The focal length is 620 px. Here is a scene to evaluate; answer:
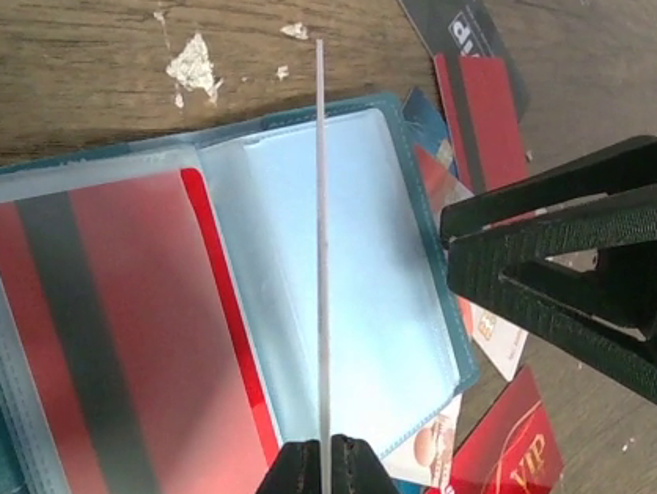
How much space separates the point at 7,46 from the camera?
0.431ft

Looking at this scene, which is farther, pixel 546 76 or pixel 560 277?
pixel 546 76

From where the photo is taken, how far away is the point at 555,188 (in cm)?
20.5

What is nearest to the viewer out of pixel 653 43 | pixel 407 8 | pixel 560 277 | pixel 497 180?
pixel 560 277

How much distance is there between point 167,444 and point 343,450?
0.057 metres

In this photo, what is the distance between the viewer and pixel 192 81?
0.536ft

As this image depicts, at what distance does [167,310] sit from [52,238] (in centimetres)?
2.9

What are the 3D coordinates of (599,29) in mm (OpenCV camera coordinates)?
(160, -129, 364)

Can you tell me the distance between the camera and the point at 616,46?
381 millimetres

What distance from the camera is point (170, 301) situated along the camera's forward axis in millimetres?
133

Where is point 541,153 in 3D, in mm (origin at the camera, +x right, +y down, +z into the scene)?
(101, -45, 294)

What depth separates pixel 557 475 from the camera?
267 mm

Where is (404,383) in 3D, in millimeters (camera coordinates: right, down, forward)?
(23, 41, 185)

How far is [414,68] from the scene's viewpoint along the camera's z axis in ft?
0.762

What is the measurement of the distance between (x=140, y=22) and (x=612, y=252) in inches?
6.20

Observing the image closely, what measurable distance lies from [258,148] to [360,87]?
0.218 feet

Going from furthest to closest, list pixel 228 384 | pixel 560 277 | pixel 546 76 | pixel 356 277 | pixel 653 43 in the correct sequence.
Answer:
pixel 653 43 → pixel 546 76 → pixel 560 277 → pixel 356 277 → pixel 228 384

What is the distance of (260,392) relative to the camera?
0.152 meters

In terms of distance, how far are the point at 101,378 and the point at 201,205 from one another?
4.6 cm

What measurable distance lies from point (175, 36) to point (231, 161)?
38 millimetres

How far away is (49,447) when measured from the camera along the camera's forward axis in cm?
10.8

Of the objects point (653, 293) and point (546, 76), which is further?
point (546, 76)

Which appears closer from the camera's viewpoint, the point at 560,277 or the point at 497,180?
the point at 560,277
